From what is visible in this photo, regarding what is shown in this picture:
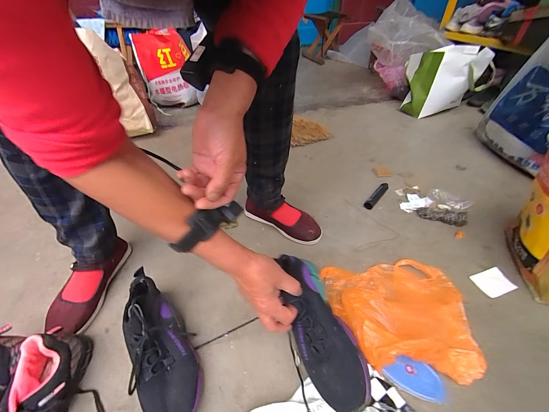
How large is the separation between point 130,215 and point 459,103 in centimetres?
156.3

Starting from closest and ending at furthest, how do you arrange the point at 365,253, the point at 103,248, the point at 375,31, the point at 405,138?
the point at 103,248
the point at 365,253
the point at 405,138
the point at 375,31

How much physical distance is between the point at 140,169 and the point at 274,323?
27.4 centimetres

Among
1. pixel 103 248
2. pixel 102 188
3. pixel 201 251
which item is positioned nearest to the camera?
pixel 102 188

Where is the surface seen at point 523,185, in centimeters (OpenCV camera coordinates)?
(71.3, -5.7, 68.5)

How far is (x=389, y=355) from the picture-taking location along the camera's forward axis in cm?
37.9

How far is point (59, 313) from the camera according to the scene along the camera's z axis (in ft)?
1.51

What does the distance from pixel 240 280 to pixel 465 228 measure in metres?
0.62

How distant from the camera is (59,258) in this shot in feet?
1.96

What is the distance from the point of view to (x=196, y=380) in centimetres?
38.1

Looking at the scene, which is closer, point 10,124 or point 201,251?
point 10,124

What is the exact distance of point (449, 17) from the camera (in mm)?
1347

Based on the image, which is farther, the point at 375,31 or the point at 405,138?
the point at 375,31

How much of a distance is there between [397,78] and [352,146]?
2.053 feet

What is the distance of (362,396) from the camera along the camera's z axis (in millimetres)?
305

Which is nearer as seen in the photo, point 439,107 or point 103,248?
point 103,248

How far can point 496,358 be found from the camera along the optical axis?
42.7 cm

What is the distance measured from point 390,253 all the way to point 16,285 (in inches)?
34.30

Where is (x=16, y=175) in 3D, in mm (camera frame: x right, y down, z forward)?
(-393, -47, 365)

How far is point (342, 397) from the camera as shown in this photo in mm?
312

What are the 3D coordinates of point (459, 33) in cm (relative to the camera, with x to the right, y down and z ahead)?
(100.4, -93.1, 129.7)

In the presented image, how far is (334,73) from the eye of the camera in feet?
5.50

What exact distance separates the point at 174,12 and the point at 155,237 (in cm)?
49.4
